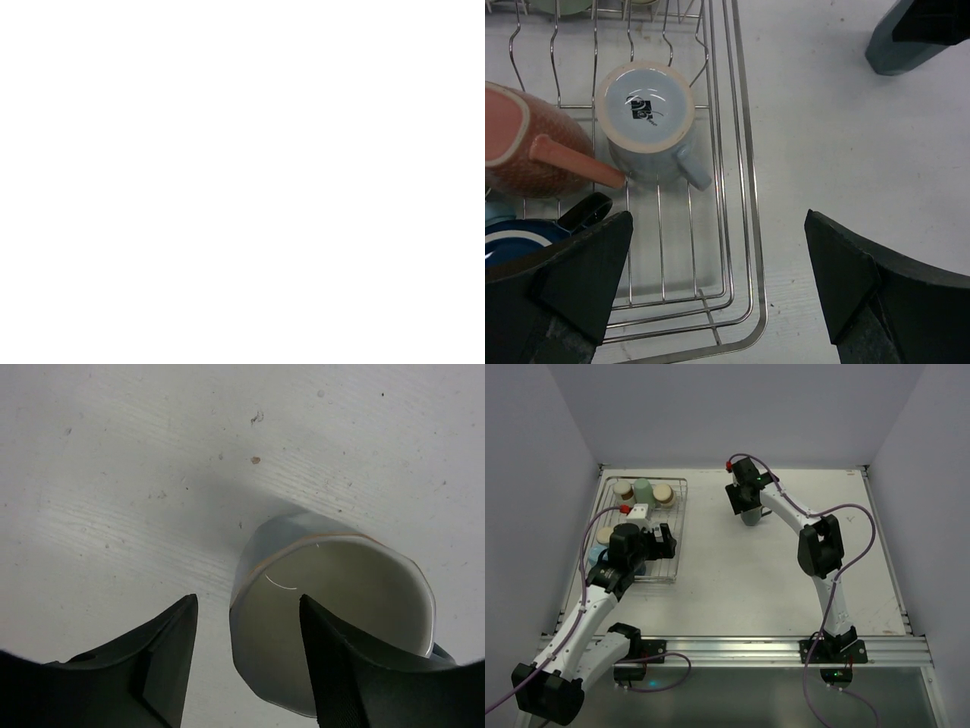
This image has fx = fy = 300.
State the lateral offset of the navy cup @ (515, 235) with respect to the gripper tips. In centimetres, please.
Maybe 12.6 centimeters left.
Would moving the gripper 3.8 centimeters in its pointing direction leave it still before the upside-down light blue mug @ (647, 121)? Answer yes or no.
Yes.
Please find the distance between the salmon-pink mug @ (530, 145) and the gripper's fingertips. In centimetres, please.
Distance is 12.8 centimeters.
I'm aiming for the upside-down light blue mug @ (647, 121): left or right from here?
Left, as far as I can tell.
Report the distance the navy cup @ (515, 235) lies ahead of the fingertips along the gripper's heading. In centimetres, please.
1.7 centimeters or so.
